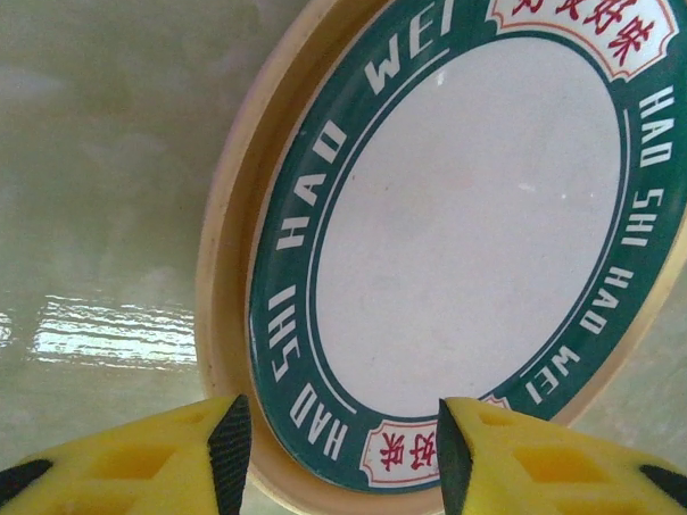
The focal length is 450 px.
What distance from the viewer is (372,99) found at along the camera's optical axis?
101 mm

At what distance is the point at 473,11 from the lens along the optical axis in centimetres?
10.4

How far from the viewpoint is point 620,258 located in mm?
186

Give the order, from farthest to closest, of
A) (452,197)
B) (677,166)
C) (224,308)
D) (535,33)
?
1. (677,166)
2. (452,197)
3. (535,33)
4. (224,308)

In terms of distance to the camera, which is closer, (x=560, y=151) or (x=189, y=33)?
(x=189, y=33)

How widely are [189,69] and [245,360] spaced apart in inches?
2.89

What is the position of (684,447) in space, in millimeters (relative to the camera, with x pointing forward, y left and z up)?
(355, -268, -150)

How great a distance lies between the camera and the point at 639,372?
0.28 meters

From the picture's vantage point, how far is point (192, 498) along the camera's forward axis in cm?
6.5

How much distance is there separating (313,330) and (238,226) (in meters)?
0.04

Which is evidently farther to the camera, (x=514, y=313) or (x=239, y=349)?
(x=514, y=313)

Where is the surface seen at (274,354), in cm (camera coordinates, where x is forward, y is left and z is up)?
(11.1, 1.7, -2.4)

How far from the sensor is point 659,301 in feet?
0.63

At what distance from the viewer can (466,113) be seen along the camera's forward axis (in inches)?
5.15

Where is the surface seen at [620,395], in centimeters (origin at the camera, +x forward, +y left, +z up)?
(27.6, -17.0, -8.5)

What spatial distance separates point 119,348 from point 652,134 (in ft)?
0.63

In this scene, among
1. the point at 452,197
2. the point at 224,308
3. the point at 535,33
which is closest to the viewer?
the point at 224,308

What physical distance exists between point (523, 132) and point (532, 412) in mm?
118

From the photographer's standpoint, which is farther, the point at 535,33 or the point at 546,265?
the point at 546,265

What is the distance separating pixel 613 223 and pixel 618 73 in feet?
0.20

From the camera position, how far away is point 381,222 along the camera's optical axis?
5.24 inches

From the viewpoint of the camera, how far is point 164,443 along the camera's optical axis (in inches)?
2.72

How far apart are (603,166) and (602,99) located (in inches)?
1.06
